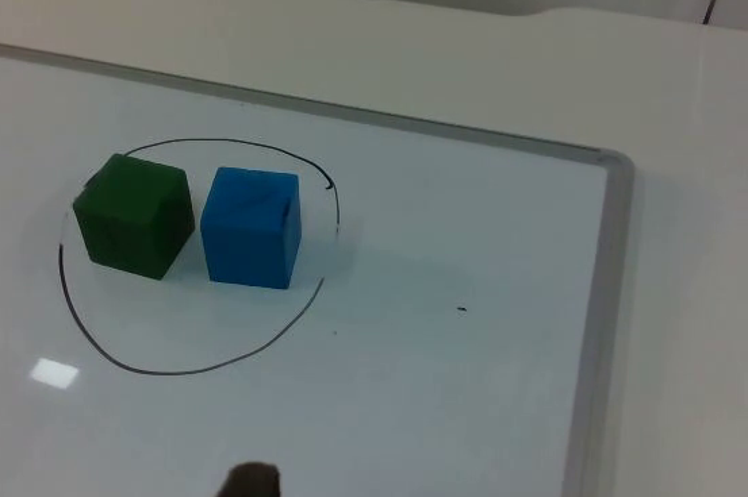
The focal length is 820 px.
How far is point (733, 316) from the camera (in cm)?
47.8
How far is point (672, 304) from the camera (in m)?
0.484
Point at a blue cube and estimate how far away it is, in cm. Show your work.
Pixel: (250, 218)
Edge pixels: (244, 284), (257, 170)
Size in the image = sqrt((257 - 244)**2 + (284 - 170)**2) = 115 px
True size ~ 6.8 cm
Distance = focal length * true size / size in the image = 820 * 6.8 / 115 = 48.5 cm
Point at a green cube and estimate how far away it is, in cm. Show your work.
Pixel: (133, 208)
Edge pixels: (119, 269), (148, 161)
Size in the image = sqrt((148 - 119)**2 + (269 - 161)**2) = 112 px
True size ~ 6.7 cm
Distance = focal length * true size / size in the image = 820 * 6.7 / 112 = 49.1 cm
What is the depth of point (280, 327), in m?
0.473
